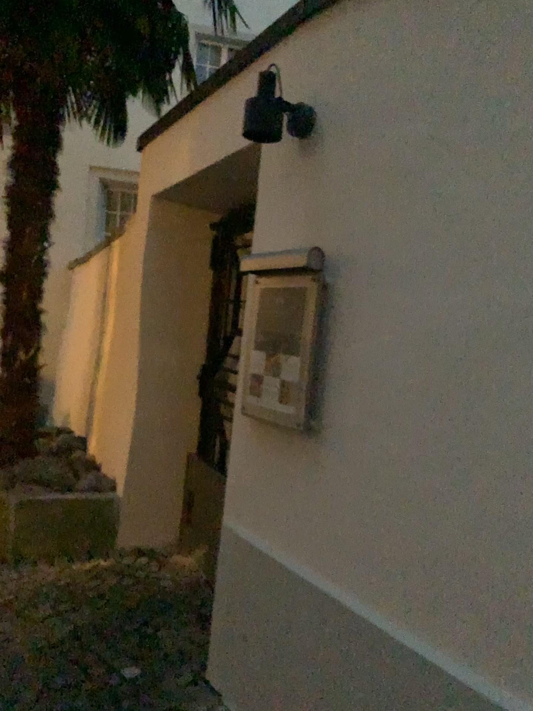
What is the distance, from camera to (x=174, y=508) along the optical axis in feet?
11.8

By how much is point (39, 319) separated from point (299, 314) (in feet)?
10.3

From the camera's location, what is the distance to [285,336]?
6.49 feet

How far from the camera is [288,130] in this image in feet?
6.55

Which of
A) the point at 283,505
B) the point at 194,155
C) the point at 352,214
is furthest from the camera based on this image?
the point at 194,155

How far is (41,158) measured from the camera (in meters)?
4.34

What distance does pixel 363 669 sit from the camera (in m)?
1.59

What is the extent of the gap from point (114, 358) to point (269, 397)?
2499 mm

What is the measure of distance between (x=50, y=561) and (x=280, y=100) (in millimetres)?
2754

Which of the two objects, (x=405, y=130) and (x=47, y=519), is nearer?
(x=405, y=130)

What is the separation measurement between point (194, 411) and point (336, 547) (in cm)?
203

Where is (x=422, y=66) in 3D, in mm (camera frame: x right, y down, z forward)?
(437, -785, 1660)

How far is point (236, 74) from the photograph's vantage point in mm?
2605

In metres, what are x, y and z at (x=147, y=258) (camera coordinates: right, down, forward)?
(-0.70, -0.53, 3.50)

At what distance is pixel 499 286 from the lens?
1396 mm

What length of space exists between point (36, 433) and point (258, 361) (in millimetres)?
2991

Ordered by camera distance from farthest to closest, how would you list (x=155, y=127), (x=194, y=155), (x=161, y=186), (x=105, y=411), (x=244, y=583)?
(x=105, y=411)
(x=155, y=127)
(x=161, y=186)
(x=194, y=155)
(x=244, y=583)

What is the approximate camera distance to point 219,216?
11.8ft

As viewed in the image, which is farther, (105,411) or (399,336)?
(105,411)

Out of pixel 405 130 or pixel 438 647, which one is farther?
pixel 405 130

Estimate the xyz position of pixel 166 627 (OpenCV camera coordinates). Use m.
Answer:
(-0.44, 1.25, 2.65)

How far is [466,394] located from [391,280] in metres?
0.41

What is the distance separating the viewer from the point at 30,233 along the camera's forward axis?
4.36m
